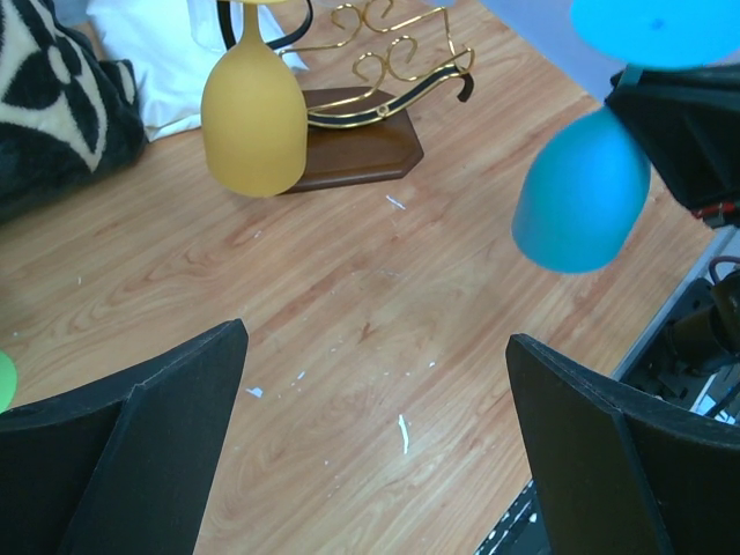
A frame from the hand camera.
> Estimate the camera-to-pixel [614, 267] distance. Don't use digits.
five hundred thirty-three millimetres
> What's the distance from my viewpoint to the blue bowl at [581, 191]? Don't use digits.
two hundred sixty-nine millimetres
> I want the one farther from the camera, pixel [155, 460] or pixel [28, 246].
pixel [28, 246]
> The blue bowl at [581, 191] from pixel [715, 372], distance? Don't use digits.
three hundred forty-two millimetres
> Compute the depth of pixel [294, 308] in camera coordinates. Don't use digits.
four hundred thirty-five millimetres
